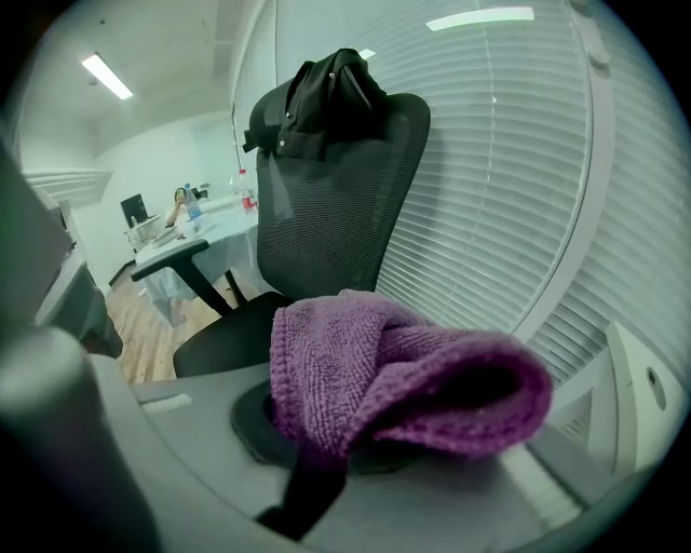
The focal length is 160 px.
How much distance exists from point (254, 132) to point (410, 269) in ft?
1.906

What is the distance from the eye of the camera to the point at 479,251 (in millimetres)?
259

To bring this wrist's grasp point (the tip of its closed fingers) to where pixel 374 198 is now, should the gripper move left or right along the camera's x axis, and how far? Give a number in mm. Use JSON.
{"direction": "right", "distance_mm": 68}

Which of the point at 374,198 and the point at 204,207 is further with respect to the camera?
the point at 204,207

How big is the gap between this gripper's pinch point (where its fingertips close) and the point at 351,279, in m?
0.262

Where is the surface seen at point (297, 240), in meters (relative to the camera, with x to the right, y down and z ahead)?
(-0.124, -0.085, 0.436)

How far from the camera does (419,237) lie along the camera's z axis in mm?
358

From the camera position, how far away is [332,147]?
31.2cm

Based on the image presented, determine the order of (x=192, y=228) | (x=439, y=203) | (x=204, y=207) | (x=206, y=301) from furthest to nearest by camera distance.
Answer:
(x=204, y=207), (x=192, y=228), (x=206, y=301), (x=439, y=203)

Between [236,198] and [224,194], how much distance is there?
3.153m

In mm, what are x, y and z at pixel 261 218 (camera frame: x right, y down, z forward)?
(-273, -177, 506)

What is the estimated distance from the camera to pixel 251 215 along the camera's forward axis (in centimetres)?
66.5

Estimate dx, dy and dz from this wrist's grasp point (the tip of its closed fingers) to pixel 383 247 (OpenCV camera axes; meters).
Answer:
(0.084, -0.097, 0.191)

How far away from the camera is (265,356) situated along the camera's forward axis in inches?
15.93

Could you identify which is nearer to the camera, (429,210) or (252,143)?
(429,210)

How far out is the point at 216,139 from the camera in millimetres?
2265

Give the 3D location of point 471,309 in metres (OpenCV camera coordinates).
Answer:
(0.288, 0.086, 0.305)

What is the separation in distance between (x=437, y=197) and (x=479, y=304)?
0.243 meters

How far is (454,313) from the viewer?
34.5cm

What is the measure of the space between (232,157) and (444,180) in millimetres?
4112

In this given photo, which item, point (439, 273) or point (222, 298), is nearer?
point (439, 273)

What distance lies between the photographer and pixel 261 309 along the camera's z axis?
0.566 m

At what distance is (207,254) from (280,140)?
42.8 centimetres

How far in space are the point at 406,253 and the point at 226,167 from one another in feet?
13.276

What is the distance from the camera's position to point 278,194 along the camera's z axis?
0.448 meters

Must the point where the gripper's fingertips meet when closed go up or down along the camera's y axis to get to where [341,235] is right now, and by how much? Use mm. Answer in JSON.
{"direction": "up", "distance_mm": 131}

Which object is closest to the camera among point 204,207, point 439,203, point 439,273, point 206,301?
point 439,203
